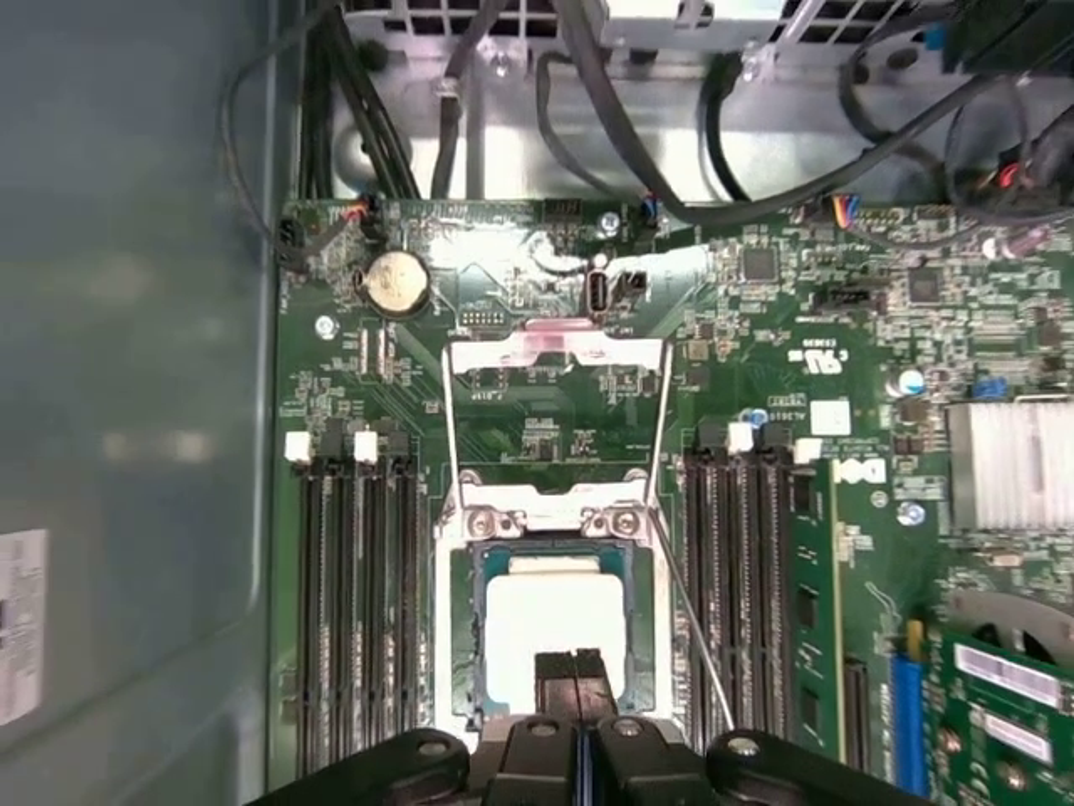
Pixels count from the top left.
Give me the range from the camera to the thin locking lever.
8.4 inches
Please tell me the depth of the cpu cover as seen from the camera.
8.7 inches
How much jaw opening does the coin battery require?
0.9 inches
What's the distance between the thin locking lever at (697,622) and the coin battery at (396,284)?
5.7 inches
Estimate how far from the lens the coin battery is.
8.5 inches
